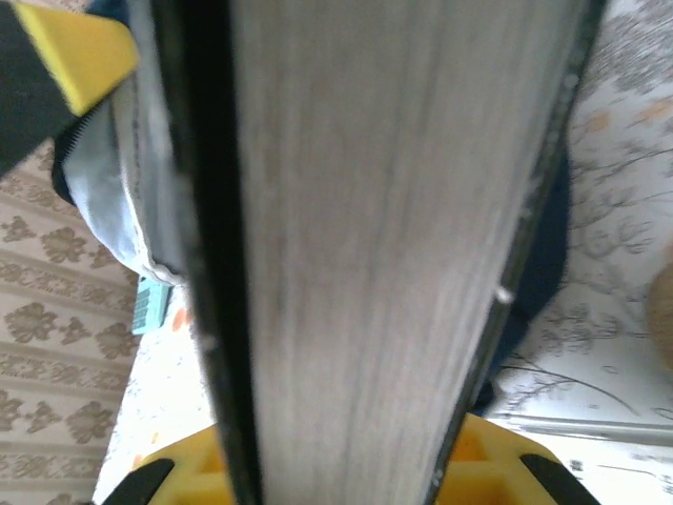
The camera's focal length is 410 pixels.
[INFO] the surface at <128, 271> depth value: 79 centimeters
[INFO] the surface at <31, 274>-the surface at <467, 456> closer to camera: the surface at <467, 456>
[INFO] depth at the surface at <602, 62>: 26 centimeters
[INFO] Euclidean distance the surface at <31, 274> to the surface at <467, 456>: 82 centimeters
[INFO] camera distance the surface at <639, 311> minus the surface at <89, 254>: -56 centimeters
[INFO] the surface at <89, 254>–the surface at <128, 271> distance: 7 centimeters
